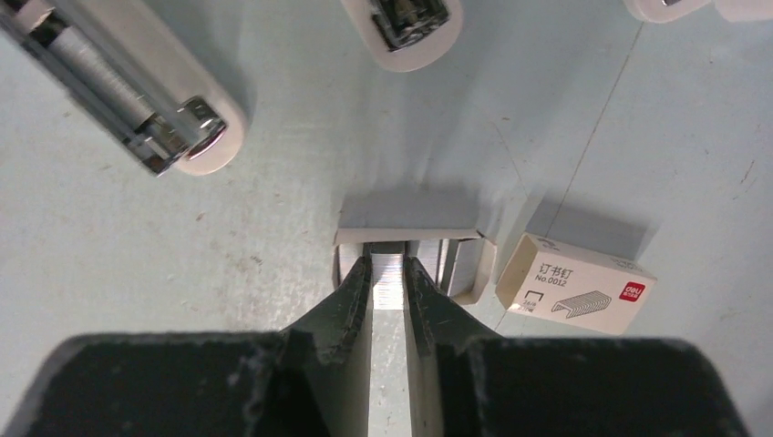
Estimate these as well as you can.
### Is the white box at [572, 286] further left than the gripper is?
No

